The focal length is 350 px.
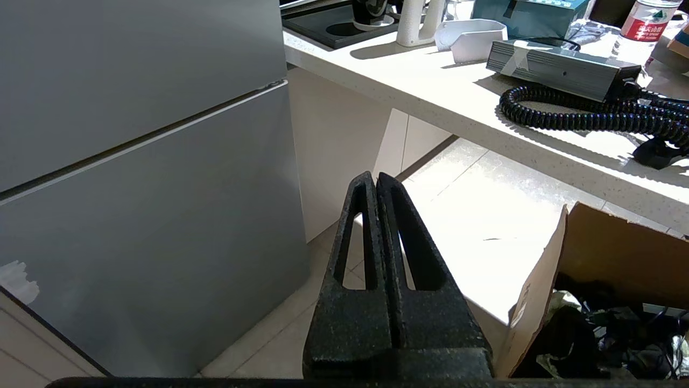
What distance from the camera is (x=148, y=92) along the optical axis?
50.9cm

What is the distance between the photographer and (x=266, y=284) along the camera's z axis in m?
0.92

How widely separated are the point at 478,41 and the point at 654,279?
0.66 metres

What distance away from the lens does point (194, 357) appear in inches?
32.99

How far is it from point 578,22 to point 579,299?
0.64 meters

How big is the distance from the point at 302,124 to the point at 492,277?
720mm

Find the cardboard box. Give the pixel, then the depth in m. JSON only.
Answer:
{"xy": [603, 269], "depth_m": 0.823}

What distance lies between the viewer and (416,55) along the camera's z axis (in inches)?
24.84

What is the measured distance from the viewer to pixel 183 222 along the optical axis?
651mm

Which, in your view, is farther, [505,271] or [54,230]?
[505,271]

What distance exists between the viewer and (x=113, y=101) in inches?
18.95

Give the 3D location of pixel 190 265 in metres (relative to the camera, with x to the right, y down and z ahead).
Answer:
(-0.321, 0.143, 0.707)

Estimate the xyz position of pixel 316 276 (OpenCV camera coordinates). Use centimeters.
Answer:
(-9.4, 25.0, 106.6)

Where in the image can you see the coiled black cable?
(581, 115)

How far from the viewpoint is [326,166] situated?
1003mm

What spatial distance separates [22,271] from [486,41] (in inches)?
32.13

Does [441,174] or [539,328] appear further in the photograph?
[441,174]

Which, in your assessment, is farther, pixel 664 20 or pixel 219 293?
pixel 219 293

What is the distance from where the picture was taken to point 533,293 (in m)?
0.79
